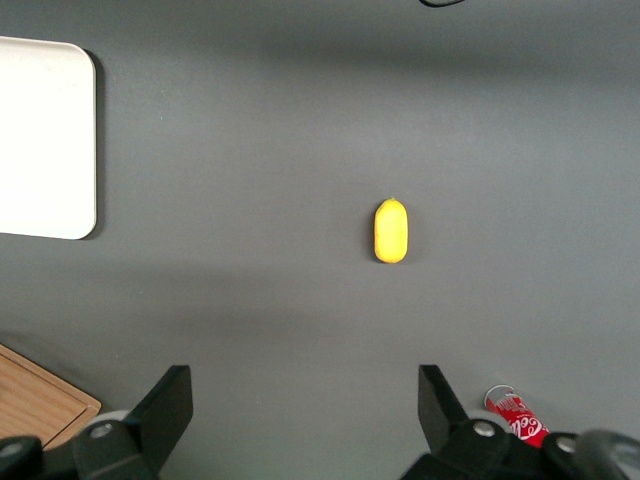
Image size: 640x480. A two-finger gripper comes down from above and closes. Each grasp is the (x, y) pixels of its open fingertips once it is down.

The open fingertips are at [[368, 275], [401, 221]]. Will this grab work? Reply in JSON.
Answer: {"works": false, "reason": "finger_hits_object"}

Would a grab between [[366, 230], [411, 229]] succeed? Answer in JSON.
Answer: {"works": true}

